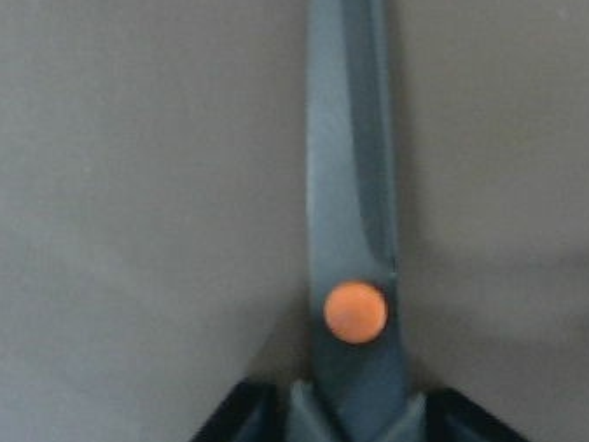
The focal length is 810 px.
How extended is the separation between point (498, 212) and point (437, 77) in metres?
0.025

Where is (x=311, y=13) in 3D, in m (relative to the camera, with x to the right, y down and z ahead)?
(0.003, -0.033, 0.126)

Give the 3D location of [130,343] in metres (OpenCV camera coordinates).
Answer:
(-0.029, 0.022, 0.145)

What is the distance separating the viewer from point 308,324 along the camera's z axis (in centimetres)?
14.2

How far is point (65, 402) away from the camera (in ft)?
0.489

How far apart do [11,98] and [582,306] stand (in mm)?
102

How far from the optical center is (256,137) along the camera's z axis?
134mm

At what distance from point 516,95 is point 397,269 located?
0.114 ft

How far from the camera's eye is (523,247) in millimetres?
135

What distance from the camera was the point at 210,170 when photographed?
0.136 m

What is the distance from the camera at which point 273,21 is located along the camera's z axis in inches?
5.06

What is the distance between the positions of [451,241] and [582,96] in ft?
0.102

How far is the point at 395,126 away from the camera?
0.431 feet

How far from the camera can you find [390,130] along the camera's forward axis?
13.1cm

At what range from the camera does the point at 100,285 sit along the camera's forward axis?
0.143 meters

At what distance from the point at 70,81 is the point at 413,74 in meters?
0.057

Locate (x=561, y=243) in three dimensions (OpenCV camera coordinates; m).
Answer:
(0.044, 0.004, 0.135)

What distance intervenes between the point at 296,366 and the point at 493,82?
0.059m
